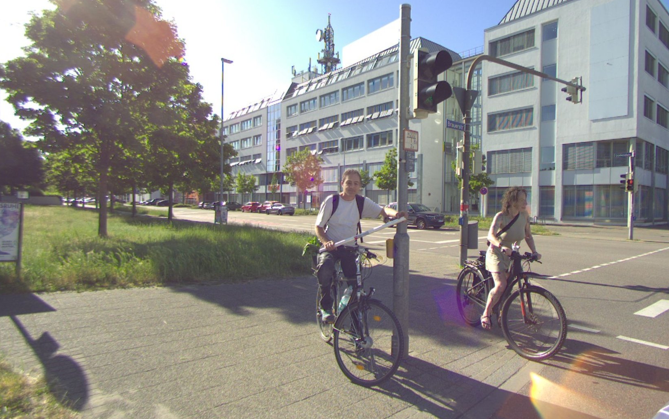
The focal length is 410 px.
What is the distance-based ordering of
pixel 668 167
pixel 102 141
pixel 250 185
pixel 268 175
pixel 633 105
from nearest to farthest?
pixel 102 141
pixel 633 105
pixel 668 167
pixel 250 185
pixel 268 175

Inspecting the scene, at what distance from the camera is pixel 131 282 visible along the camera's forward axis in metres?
6.72

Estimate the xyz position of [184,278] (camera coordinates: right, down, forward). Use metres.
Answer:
(-2.60, 1.15, 7.13)

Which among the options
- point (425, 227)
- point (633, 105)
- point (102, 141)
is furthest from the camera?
point (633, 105)

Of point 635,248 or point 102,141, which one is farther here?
point 102,141

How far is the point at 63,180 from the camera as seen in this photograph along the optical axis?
2405 inches

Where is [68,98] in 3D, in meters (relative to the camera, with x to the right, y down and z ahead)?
(-8.60, -3.46, 13.41)

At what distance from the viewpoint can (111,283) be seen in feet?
21.6

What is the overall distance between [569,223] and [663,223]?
800 cm

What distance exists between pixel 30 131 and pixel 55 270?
9.74 meters

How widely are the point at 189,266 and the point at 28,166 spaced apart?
65477 mm

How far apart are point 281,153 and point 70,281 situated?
6561 centimetres

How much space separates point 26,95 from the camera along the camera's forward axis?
13808 mm

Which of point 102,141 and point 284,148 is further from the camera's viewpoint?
point 284,148

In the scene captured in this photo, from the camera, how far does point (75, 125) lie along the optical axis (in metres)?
14.8

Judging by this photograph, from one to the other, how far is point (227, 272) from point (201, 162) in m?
18.0

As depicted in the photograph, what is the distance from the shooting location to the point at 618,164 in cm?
3163

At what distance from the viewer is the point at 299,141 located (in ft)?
219

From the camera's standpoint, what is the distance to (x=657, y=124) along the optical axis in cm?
3335

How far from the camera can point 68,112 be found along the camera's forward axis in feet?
53.3

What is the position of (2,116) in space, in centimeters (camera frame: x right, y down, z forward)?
(-532, -144, 668)

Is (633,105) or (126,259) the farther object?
(633,105)

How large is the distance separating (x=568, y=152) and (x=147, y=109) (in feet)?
108
